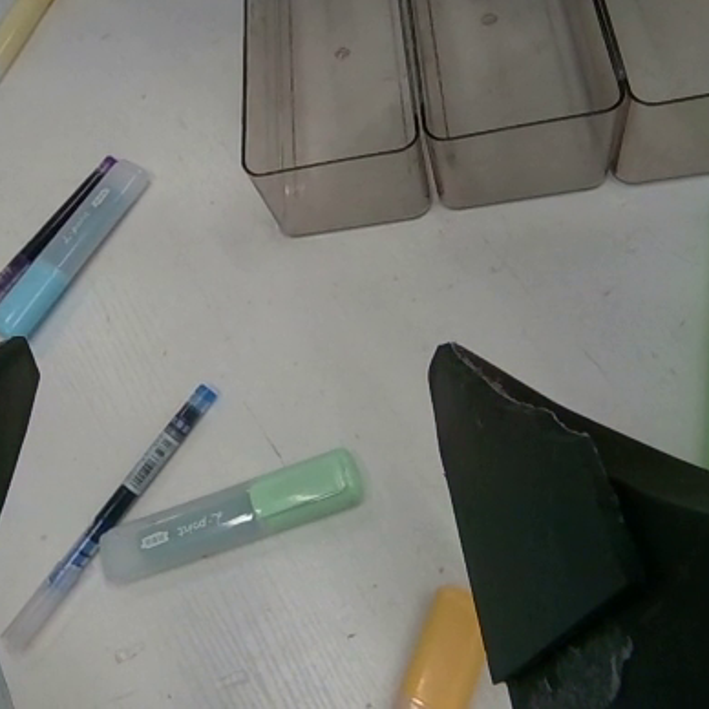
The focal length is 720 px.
> If the image were flipped top to bottom before planning, on which side, left or right, would the green highlighter at (234,514) appear?
Left
> If the picture were rotated 90 degrees clockwise, would the orange highlighter at (444,655) appear below or above the green highlighter at (234,514)?
Below
